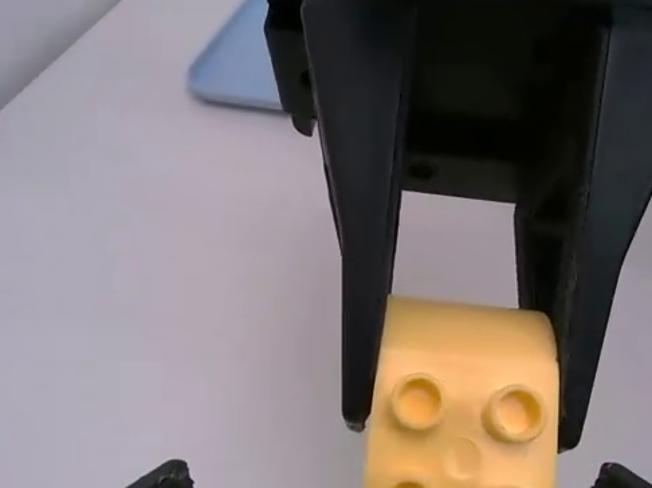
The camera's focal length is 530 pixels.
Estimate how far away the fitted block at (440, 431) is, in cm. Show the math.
Physical size ≈ 3.1 cm
Endpoints: (369, 424), (555, 443)
Size in the image = √((555 − 369)² + (443 − 424)²) = 187 px
Depth = focal length × physical size ÷ size in the image = 530 × 3.1 ÷ 187 = 8.8 cm
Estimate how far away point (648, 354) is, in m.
0.328
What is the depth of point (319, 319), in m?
0.330
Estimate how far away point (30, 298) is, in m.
0.329
